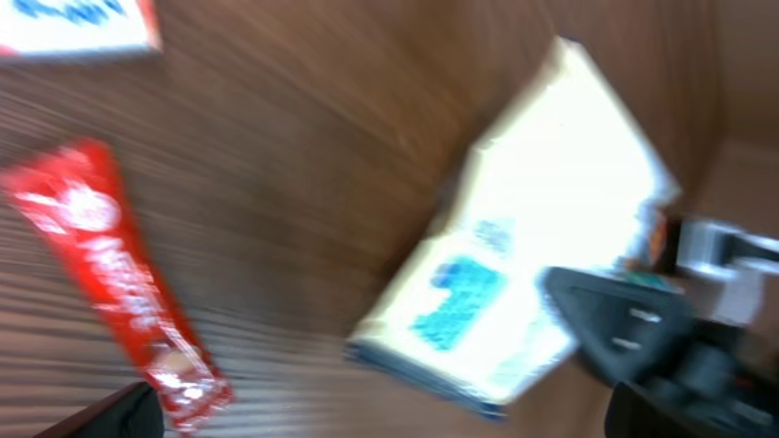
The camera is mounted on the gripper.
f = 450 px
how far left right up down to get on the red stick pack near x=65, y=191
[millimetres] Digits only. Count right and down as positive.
[-114, -21]
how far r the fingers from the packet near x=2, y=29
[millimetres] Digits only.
143
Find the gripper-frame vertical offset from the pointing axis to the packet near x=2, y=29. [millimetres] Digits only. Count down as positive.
-73
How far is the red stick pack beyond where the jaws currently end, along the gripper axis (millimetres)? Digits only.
79
